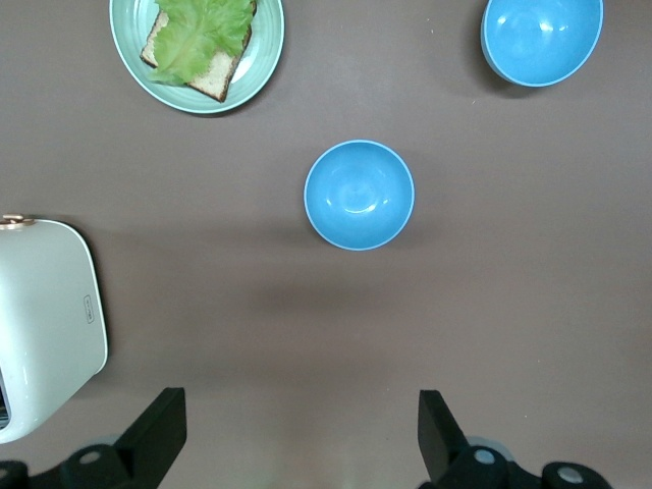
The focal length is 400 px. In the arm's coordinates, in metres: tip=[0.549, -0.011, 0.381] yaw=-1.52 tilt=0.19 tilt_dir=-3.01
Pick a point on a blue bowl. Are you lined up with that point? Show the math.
Blue bowl: at (359, 195)
Spot straight below the gripper: (316, 225)
Gap right in the image ≈ 0.056 m
Gap up in the image ≈ 0.031 m
Image right, in the arm's axes = (cos(yaw), sin(yaw)) = (cos(-1.52), sin(-1.52)) = (0.051, -0.999)
Image up, in the arm's axes = (-sin(yaw), cos(yaw)) = (0.999, 0.051)
Move = gap right × image right + gap up × image up = 0.056 × (0.051, -0.999) + 0.031 × (0.999, 0.051) = (0.034, -0.054) m
Target = tip + move = (0.549, -0.011) + (0.034, -0.054) = (0.583, -0.065) m
Distance to move = √(0.034² + (-0.054)²) = 0.064 m
Lined up (within 0.02 m)? 0.064 ≥ 0.02, so no
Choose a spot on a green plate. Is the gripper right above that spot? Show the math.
Green plate: at (260, 56)
Spot straight below the gripper: (316, 225)
Gap right in the image ≈ -0.064 m
Gap up in the image ≈ 0.201 m
Image right, in the arm's axes = (cos(yaw), sin(yaw)) = (cos(-1.52), sin(-1.52)) = (0.051, -0.999)
Image up, in the arm's axes = (-sin(yaw), cos(yaw)) = (0.999, 0.051)
Move = gap right × image right + gap up × image up = -0.064 × (0.051, -0.999) + 0.201 × (0.999, 0.051) = (0.198, 0.074) m
Target = tip + move = (0.549, -0.011) + (0.198, 0.074) = (0.747, 0.063) m
Distance to move = √(0.198² + 0.074²) = 0.211 m
Lined up (within 0.02 m)? 0.211 ≥ 0.02, so no
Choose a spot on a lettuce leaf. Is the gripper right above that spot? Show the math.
Lettuce leaf: at (202, 31)
Spot straight below the gripper: (316, 225)
Gap right in the image ≈ -0.125 m
Gap up in the image ≈ 0.224 m
Image right, in the arm's axes = (cos(yaw), sin(yaw)) = (cos(-1.52), sin(-1.52)) = (0.051, -0.999)
Image up, in the arm's axes = (-sin(yaw), cos(yaw)) = (0.999, 0.051)
Move = gap right × image right + gap up × image up = -0.125 × (0.051, -0.999) + 0.224 × (0.999, 0.051) = (0.217, 0.136) m
Target = tip + move = (0.549, -0.011) + (0.217, 0.136) = (0.766, 0.125) m
Distance to move = √(0.217² + 0.136²) = 0.256 m
Lined up (within 0.02 m)? 0.256 ≥ 0.02, so no
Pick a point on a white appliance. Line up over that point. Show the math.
White appliance: at (46, 321)
Spot straight below the gripper: (316, 225)
Gap right in the image ≈ -0.304 m
Gap up in the image ≈ -0.089 m
Image right, in the arm's axes = (cos(yaw), sin(yaw)) = (cos(-1.52), sin(-1.52)) = (0.051, -0.999)
Image up, in the arm's axes = (-sin(yaw), cos(yaw)) = (0.999, 0.051)
Move = gap right × image right + gap up × image up = -0.304 × (0.051, -0.999) + (-0.089) × (0.999, 0.051) = (-0.104, 0.299) m
Target = tip + move = (0.549, -0.011) + (-0.104, 0.299) = (0.445, 0.288) m
Distance to move = √((-0.104)² + 0.299²) = 0.317 m
Lined up already (within 0.02 m)? 0.317 ≥ 0.02, so no
